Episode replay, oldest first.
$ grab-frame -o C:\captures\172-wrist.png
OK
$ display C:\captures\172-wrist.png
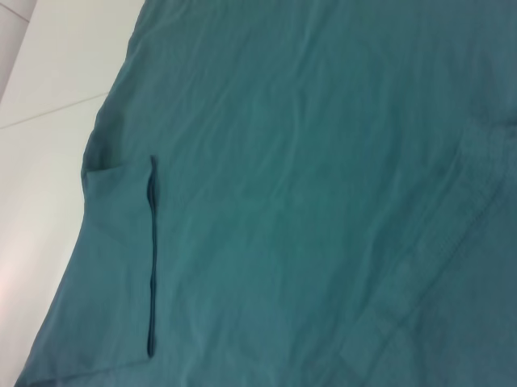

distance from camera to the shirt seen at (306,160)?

34.0 cm

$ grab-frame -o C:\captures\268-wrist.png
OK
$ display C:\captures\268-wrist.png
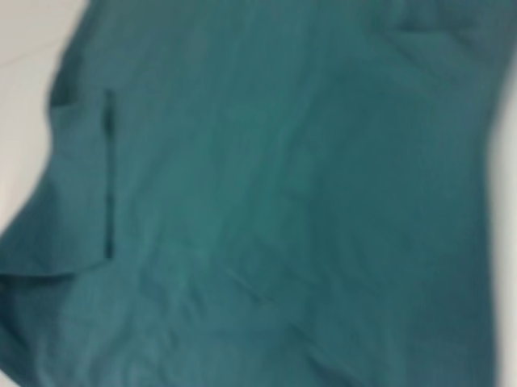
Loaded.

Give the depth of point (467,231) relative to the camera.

25.1 cm

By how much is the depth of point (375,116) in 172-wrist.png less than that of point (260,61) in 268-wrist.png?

6.6 cm

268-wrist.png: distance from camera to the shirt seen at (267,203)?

33.7 cm

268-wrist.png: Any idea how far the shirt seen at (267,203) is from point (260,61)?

12.0 cm

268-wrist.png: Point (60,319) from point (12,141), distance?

28.9 cm

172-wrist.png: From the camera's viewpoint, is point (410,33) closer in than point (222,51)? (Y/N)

Y

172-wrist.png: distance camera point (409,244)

27.1 cm

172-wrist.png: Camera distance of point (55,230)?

53.1 cm

